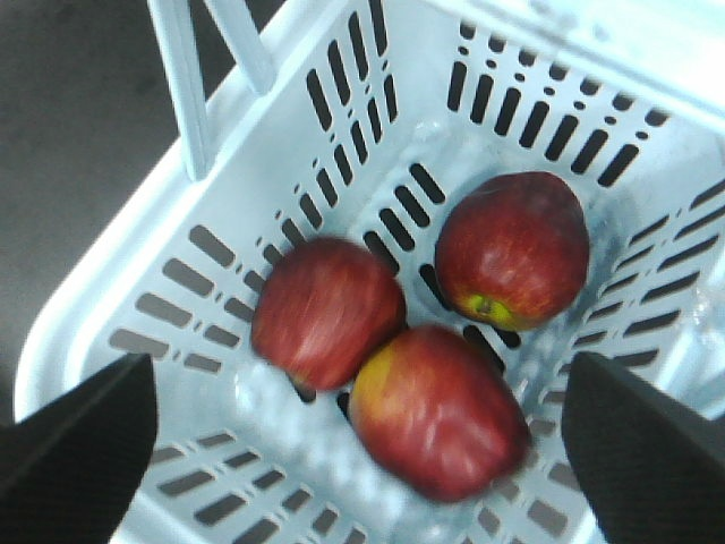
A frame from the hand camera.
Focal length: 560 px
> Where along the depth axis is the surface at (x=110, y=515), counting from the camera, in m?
about 0.100 meters
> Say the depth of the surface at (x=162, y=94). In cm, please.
about 41.5 centimeters
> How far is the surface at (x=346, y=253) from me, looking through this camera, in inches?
about 11.4 inches
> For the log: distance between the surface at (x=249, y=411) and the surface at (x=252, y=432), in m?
about 0.011 meters
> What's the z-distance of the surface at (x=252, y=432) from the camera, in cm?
about 31.3 centimeters
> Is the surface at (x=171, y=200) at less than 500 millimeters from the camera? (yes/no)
yes
